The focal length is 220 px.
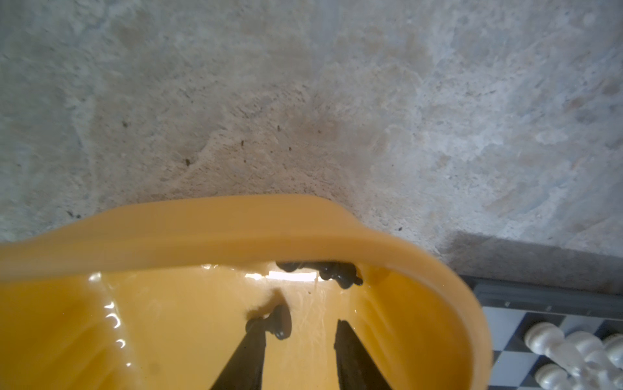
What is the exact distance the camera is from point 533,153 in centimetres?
11.0

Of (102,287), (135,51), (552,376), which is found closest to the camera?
(135,51)

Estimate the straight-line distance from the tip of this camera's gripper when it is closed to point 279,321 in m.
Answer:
0.026

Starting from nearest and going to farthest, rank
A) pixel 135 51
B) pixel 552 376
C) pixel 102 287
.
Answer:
pixel 135 51 < pixel 102 287 < pixel 552 376

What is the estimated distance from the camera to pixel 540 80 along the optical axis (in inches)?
3.87

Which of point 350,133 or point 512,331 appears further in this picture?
point 512,331

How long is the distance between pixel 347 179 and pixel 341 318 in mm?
74

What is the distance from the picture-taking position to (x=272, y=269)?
0.114m

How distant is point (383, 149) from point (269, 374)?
141 mm

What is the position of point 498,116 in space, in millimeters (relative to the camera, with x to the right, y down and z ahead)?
(93, -40, 102)

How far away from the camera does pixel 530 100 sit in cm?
10.1

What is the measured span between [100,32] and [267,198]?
0.084 m

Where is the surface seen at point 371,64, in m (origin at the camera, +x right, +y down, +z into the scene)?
(0.029, -0.056, 0.091)

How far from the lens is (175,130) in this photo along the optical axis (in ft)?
0.304

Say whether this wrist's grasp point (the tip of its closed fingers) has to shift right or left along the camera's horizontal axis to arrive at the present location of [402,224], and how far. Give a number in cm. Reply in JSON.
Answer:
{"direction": "right", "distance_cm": 5.6}

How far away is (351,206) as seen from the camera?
0.364 ft

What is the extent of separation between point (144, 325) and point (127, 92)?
0.109 m

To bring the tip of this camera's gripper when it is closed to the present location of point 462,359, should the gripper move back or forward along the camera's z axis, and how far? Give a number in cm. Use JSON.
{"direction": "back", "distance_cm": 3.8}

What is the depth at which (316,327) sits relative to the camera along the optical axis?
0.127 meters

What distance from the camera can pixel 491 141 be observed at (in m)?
0.106

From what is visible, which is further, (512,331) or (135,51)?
(512,331)

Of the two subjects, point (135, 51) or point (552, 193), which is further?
point (552, 193)

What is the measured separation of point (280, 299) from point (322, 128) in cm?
8.6

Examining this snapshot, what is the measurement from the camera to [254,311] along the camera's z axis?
0.121 m

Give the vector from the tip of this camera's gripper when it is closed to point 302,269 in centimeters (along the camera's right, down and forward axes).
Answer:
(0.2, -2.0, 2.1)

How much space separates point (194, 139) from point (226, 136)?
1.4 cm

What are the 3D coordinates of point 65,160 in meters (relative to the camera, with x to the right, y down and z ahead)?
(-0.100, -0.019, 0.093)
